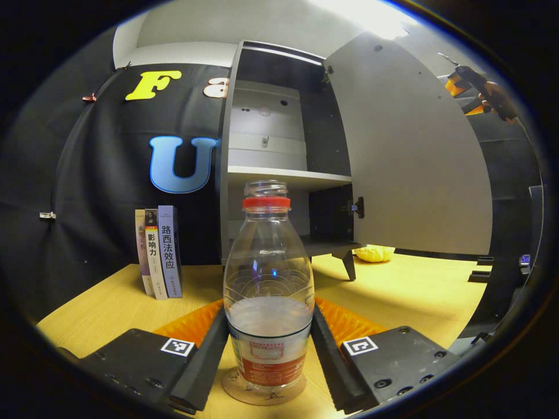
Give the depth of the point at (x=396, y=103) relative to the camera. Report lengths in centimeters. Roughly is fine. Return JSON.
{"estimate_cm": 31}
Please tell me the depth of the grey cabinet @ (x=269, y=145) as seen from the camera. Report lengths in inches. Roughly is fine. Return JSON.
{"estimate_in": 27}
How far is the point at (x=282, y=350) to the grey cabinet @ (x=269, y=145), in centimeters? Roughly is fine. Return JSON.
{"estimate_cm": 72}
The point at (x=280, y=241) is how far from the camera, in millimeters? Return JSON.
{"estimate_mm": 104}
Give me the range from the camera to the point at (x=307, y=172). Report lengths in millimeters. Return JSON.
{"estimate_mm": 420}
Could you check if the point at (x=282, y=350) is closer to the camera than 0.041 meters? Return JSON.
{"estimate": false}
